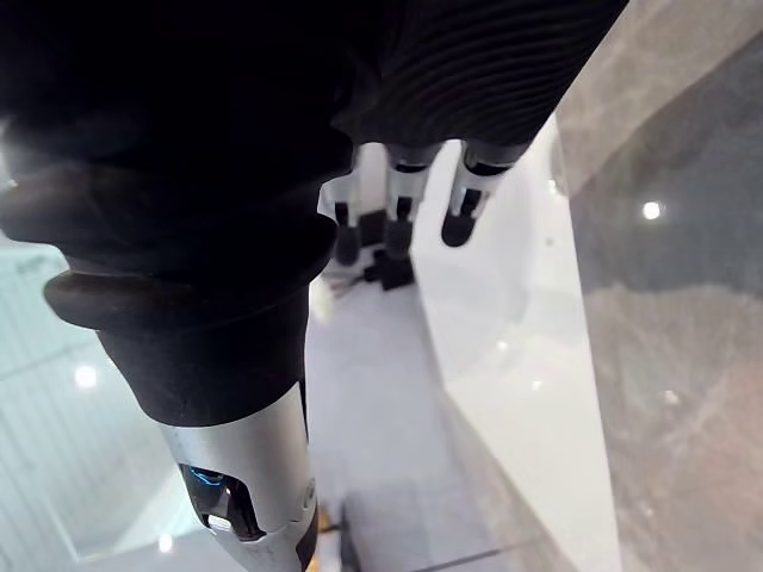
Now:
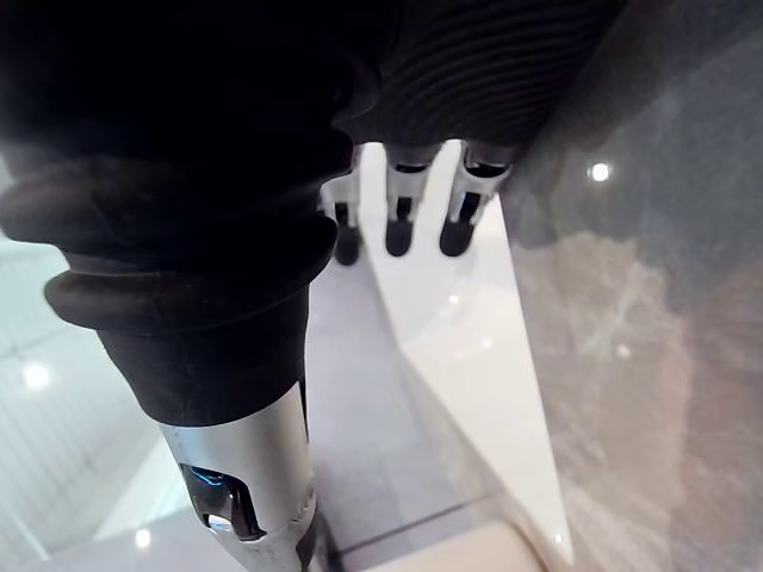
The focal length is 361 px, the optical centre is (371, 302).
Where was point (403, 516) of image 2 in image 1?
[433, 555]
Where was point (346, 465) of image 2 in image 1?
[379, 497]
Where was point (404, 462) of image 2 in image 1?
[438, 501]
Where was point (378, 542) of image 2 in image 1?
out of view
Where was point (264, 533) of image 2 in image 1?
on the gripper
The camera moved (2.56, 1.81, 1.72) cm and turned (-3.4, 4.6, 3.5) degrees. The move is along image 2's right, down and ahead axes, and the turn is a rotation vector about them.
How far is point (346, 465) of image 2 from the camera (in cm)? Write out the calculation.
Match in image 1: (379, 497)
Lens distortion: small
With the camera's turn undone = (379, 497) rotated by (3.4, -4.6, -3.5) degrees = (361, 470)
Disparity in x = 361 - 346 = 15 px
Pixels from centre = 361 - 371 = -10 px
Depth = (focal length · move right - pixels from centre · move ahead) / disparity = (361 · 2.56 - (-10) · 1.72) / 15 = (924.16 - (-17.2)) / 15 = 941.36 / 15 = 62.8 cm
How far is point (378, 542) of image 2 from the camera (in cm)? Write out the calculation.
Match in image 1: out of view, so can't triangulate
Depth ≈ 68.0 cm
